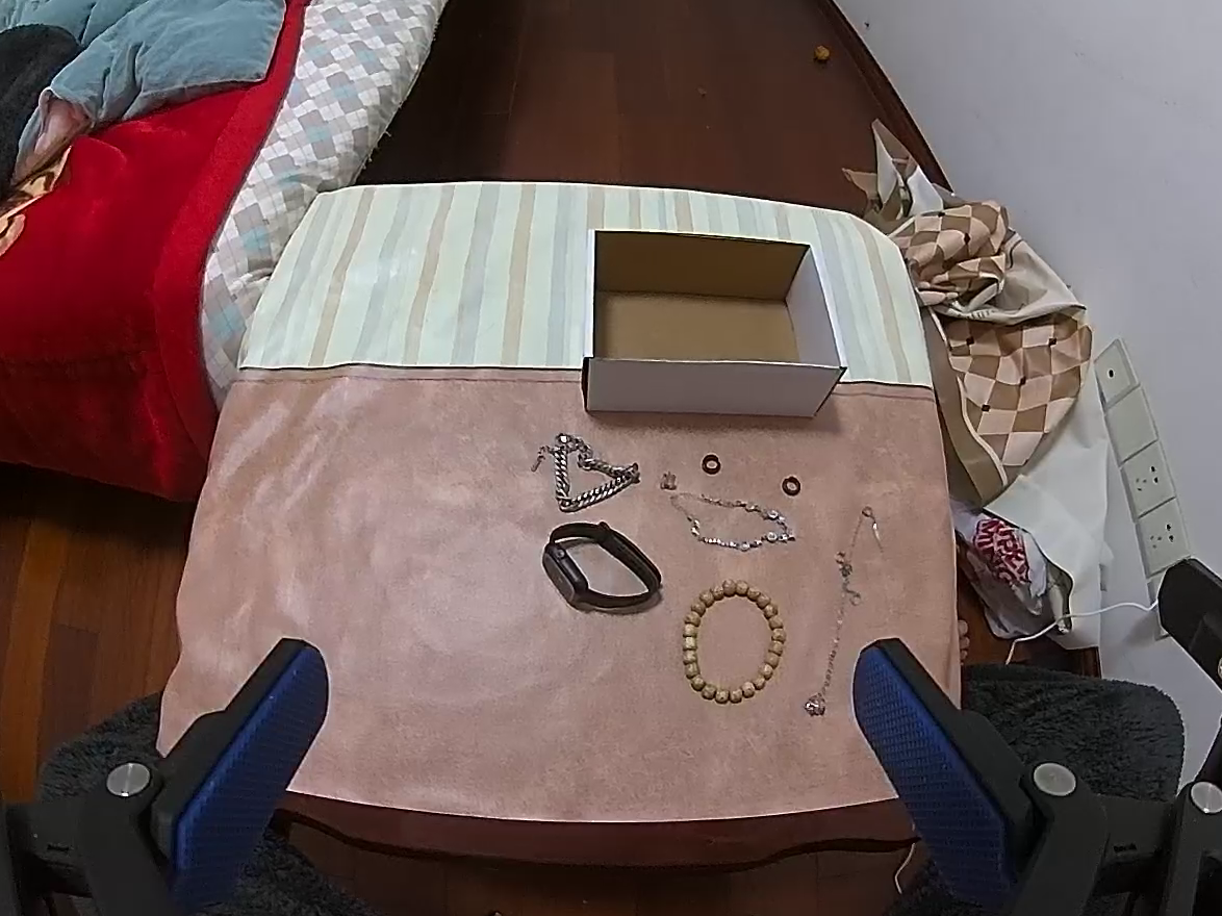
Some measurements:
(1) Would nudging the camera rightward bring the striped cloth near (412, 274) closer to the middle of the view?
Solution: No.
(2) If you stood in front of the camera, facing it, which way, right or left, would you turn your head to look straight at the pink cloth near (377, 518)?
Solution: Right.
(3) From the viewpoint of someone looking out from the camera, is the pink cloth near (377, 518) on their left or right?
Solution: Left.
